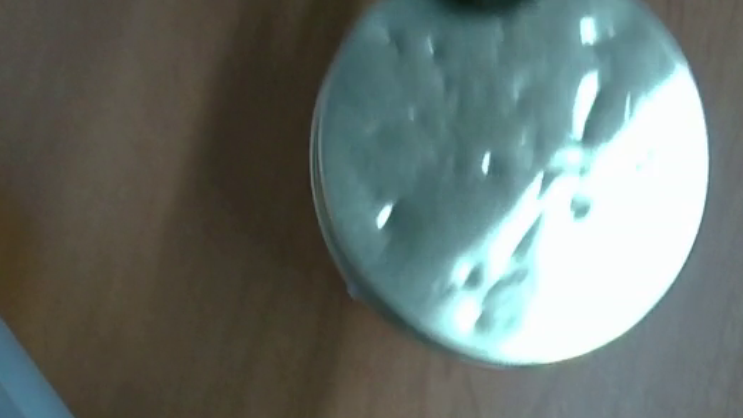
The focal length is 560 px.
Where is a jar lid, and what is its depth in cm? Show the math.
Position in the image: (511, 166)
Opposite edges: (313, 179), (706, 149)
Apparent size = √((706 - 313)² + (179 - 149)²) = 394 px
Real size ≈ 8.0 cm
Distance = focal length × real size / apparent size = 560 × 8.0 / 394 = 11.4 cm
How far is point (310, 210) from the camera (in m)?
0.17
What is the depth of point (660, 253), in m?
0.11
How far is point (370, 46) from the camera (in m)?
0.11
